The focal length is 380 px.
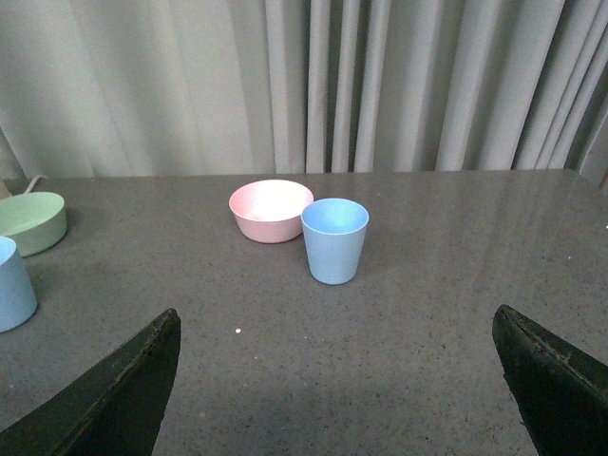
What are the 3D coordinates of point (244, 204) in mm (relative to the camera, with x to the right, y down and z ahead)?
(-91, -42, 577)

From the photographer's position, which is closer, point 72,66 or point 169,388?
point 169,388

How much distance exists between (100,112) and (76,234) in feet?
0.794

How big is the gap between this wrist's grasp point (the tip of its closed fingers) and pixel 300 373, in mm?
274

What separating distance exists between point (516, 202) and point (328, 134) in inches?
13.45

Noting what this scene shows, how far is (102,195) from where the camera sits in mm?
664

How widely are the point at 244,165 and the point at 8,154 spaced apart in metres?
0.459

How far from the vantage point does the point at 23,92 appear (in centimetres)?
65.9

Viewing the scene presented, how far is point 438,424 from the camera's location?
309 millimetres

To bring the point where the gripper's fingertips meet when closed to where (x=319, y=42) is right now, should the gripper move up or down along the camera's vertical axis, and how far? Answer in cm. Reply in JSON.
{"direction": "up", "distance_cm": 31.3}

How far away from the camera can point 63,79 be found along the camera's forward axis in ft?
2.097

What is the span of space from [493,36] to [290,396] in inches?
23.70

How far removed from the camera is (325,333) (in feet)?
1.283

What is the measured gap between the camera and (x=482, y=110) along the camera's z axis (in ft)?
2.194

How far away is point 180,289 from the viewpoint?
0.454 meters

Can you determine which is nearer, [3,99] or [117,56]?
[117,56]

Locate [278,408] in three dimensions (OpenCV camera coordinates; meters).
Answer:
(-0.022, 0.151, 0.323)

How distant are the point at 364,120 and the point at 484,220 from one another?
0.261m

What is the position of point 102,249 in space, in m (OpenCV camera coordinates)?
(-0.283, 0.024, 0.526)

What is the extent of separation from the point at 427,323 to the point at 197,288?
26.6 cm

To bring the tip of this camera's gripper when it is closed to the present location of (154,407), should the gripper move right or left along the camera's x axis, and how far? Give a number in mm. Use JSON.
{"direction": "left", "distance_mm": 42}

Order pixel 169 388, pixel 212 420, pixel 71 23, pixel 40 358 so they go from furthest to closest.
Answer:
pixel 71 23 > pixel 40 358 > pixel 212 420 > pixel 169 388

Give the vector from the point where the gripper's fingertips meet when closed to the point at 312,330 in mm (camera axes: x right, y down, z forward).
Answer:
(0, 80, 296)

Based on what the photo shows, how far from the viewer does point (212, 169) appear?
0.730m

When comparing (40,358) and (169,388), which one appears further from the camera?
(40,358)

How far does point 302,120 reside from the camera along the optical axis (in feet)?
2.196

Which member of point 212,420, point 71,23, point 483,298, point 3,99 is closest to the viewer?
point 212,420
